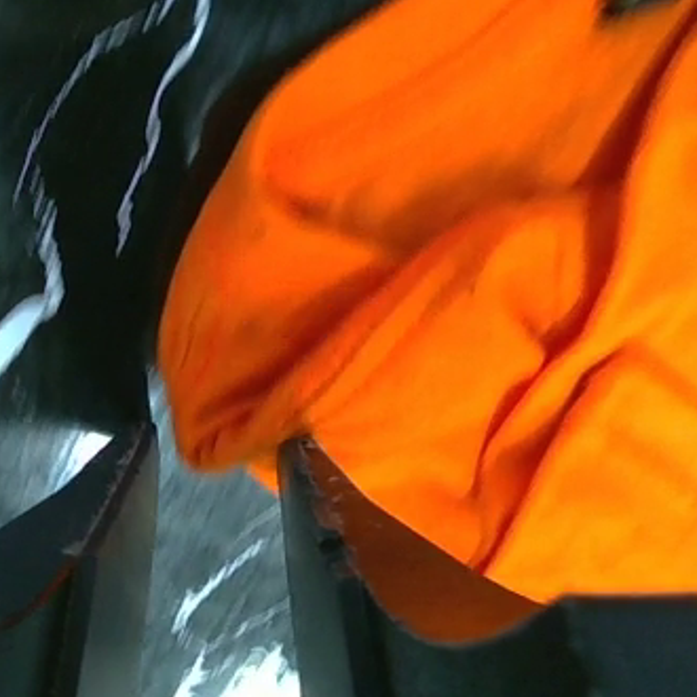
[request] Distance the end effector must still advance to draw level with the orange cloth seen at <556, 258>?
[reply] approx. 2.6 cm
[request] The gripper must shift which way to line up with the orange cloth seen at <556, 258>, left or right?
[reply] right
